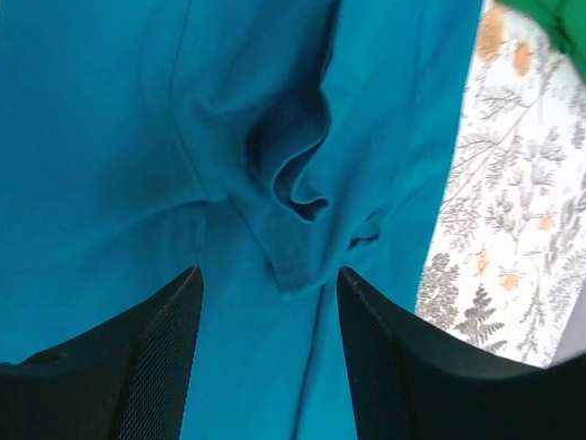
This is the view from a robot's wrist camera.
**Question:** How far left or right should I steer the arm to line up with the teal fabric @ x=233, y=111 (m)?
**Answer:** left: 0.016 metres

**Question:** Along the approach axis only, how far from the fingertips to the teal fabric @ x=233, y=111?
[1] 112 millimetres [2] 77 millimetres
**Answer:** 2

